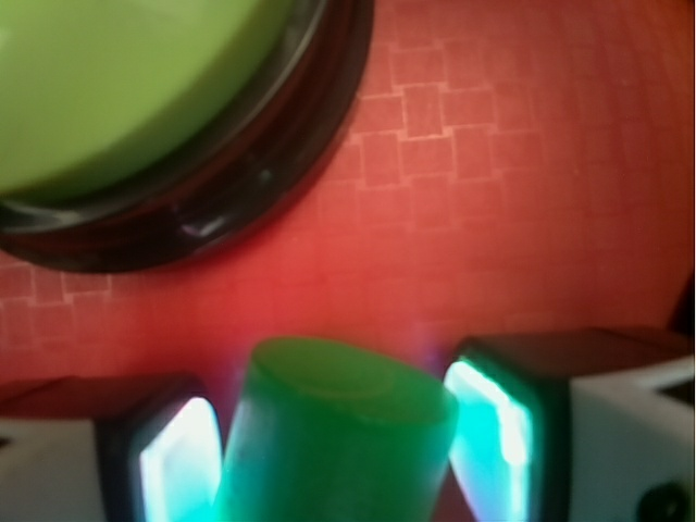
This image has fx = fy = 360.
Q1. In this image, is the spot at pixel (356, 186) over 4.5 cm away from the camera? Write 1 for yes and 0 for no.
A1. 1

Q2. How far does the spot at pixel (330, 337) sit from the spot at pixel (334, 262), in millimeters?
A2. 13 mm

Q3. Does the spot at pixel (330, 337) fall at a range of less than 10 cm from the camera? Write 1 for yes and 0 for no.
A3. 1

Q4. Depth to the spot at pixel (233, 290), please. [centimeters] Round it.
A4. 6 cm

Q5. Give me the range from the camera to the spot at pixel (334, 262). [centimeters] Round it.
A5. 6 cm

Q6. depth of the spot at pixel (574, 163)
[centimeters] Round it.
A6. 6 cm

